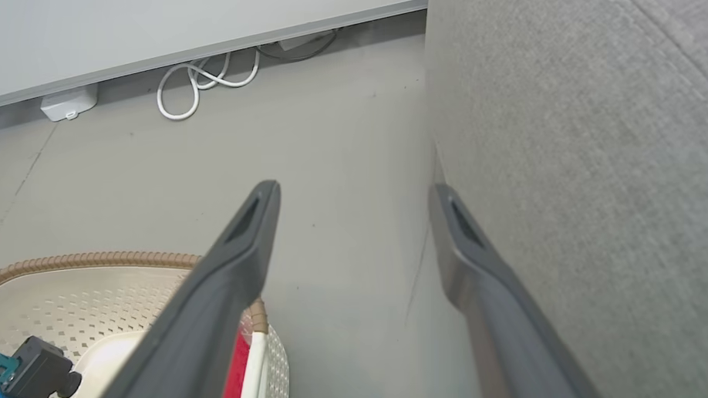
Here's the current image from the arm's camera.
deeper of the point at <645, 319> and the point at <299, 310>: point at <299, 310>
the point at <653, 338> vs the point at <311, 153> nearer: point at <653, 338>
shallower of the point at <183, 113> and the point at <85, 311>: point at <85, 311>
depth to the point at <527, 114> (centimetres): 17
